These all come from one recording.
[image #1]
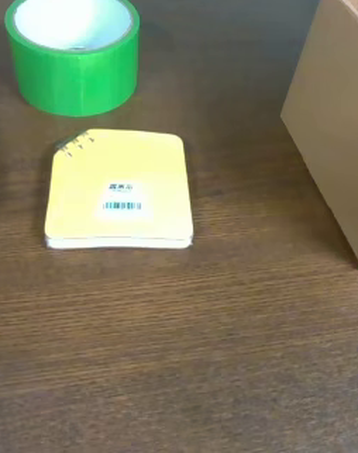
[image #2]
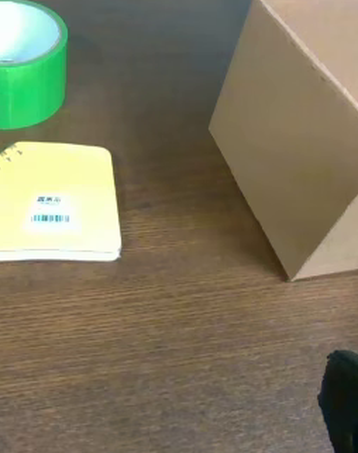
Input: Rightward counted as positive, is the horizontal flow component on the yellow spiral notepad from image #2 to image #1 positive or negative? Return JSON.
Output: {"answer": "positive"}
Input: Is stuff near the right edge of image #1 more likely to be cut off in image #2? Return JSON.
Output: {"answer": "no"}
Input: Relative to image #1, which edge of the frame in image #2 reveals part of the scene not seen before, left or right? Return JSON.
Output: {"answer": "right"}
